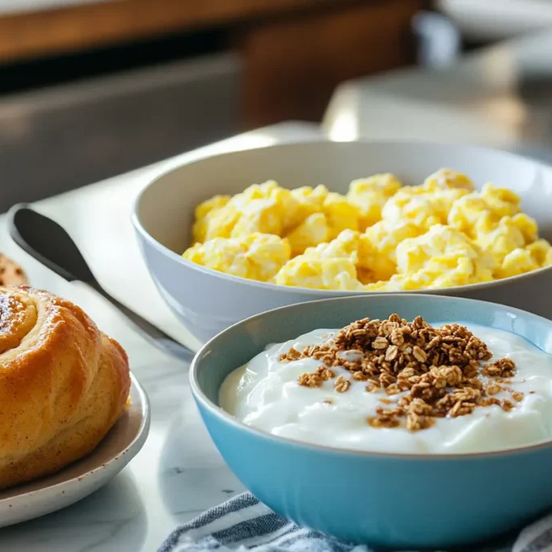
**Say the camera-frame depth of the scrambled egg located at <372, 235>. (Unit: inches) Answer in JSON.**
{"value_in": 25.1}

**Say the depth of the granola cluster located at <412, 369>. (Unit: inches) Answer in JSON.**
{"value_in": 19.8}

